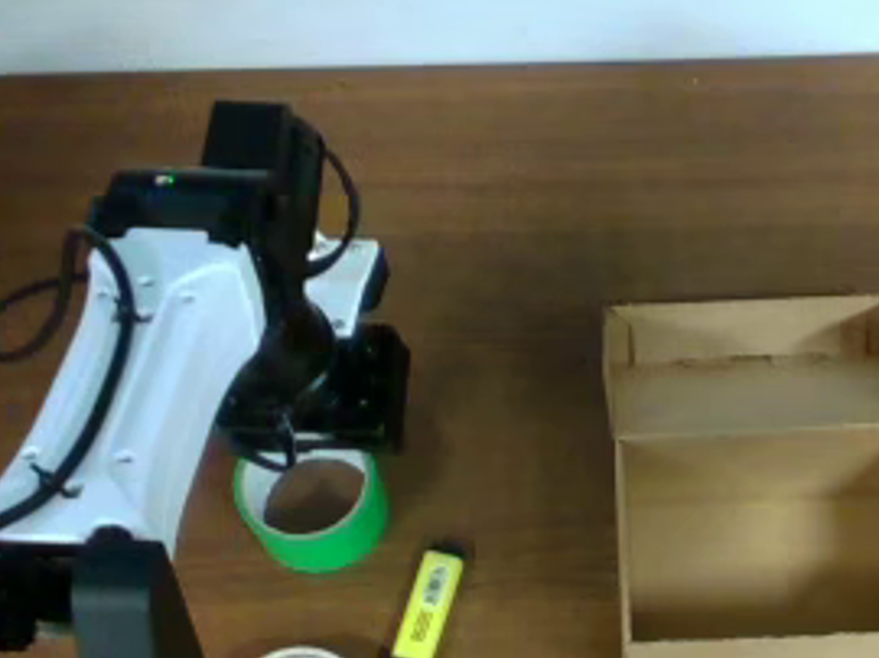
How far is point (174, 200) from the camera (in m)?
0.643
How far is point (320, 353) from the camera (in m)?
0.770
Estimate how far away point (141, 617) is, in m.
0.496
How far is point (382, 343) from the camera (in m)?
0.820
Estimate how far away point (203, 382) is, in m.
0.601
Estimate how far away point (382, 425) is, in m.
0.804
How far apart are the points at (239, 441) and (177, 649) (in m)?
0.338
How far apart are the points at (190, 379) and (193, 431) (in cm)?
2.1
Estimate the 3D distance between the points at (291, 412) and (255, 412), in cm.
3.3
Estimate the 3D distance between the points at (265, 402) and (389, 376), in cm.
6.9
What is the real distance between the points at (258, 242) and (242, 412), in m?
0.190
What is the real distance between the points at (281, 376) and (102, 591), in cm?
27.7
